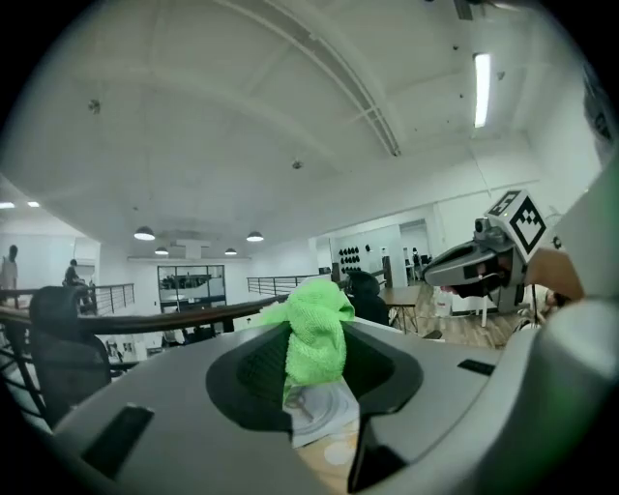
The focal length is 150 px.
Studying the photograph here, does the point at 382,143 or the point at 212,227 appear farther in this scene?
the point at 212,227

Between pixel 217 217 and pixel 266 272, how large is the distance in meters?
2.94

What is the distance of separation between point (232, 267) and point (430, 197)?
7676 mm

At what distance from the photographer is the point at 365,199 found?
3.19m

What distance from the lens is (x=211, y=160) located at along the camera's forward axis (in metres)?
2.46

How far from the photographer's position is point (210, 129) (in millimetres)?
1793

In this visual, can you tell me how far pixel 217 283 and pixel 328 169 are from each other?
667.8cm

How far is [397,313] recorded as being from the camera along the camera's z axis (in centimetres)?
255.2

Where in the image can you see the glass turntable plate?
[324,411]

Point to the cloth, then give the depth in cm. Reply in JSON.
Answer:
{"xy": [314, 334], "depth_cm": 9.5}

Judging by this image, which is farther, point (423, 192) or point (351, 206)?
point (351, 206)

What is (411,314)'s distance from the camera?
2.58 metres

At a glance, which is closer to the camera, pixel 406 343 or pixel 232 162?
pixel 406 343

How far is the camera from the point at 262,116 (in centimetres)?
182.5

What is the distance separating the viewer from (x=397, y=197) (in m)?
2.77

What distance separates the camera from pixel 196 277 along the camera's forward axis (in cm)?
552.5

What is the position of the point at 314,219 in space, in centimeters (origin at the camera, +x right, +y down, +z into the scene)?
(11.1, -78.0, 404.7)

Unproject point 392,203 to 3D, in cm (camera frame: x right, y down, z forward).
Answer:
(175.4, -95.5, 284.5)

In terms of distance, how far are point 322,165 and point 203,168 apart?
2715 millimetres
